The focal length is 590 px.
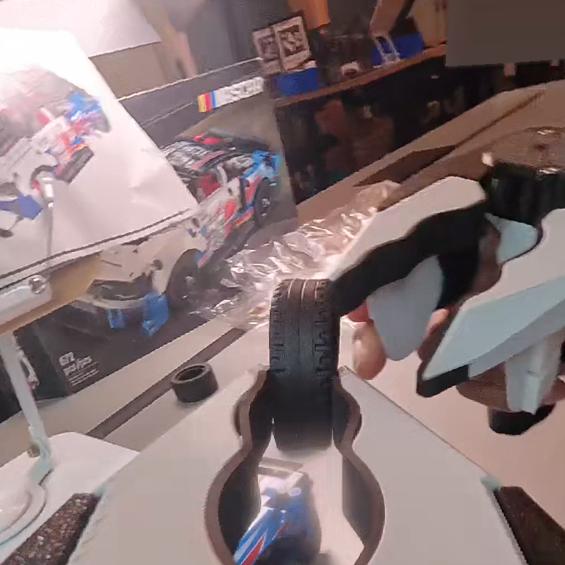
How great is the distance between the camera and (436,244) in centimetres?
22.3

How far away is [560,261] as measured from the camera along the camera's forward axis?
7.04 inches

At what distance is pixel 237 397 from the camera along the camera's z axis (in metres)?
0.119

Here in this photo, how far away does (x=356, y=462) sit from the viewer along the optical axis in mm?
99

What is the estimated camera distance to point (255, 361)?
62.0cm
